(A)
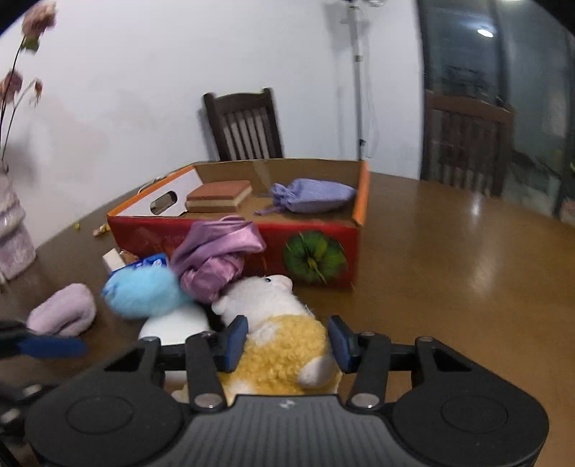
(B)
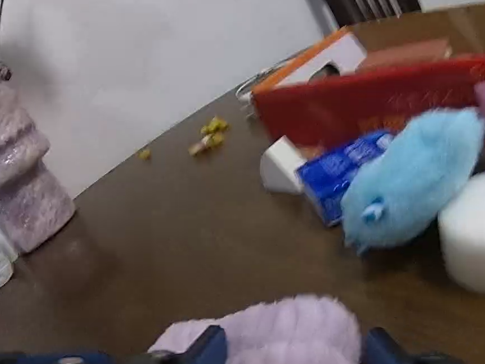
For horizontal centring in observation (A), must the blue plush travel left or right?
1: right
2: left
1
